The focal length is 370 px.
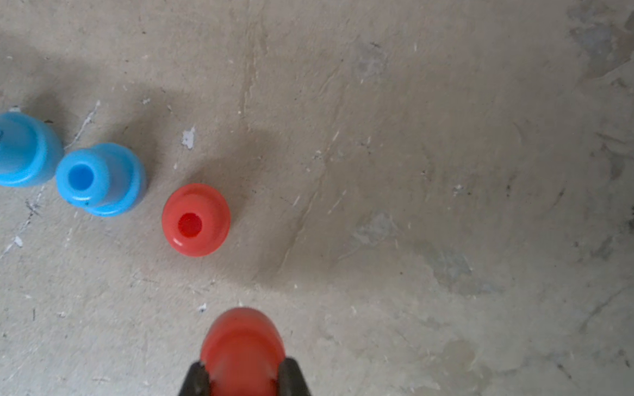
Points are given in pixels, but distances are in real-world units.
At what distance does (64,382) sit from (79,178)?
85 millimetres

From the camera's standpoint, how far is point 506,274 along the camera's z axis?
0.186 metres

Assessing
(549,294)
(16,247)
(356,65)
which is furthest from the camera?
(549,294)

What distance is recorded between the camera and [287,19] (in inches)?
6.20

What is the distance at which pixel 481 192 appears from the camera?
0.183 meters

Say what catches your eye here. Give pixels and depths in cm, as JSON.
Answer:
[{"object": "red stamp", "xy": [242, 339], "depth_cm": 10.2}]

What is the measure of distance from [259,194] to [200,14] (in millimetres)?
76

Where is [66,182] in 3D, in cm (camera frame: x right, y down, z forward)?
(-7.6, -0.4, 9.9)

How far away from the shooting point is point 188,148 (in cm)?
14.5

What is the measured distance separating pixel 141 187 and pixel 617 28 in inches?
8.99

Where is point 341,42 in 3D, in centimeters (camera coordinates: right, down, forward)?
(1.0, -6.4, 16.5)

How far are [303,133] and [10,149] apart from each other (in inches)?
4.32

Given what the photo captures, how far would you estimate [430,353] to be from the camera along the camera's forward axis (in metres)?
0.176

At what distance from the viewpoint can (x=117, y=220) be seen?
5.41 inches

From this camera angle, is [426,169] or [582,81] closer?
[426,169]

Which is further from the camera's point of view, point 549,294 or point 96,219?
point 549,294

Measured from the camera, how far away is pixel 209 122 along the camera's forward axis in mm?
148

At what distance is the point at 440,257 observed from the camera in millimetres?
177
